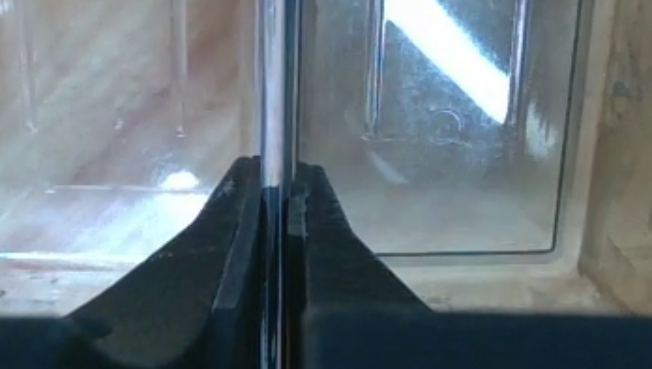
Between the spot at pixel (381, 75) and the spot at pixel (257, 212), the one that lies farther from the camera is the spot at pixel (381, 75).
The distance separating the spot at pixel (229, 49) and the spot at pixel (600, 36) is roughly 8.7cm.
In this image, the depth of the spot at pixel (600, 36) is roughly 18.8cm.
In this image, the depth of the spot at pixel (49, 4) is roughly 17.7cm.
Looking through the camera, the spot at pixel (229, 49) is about 18.6cm away.
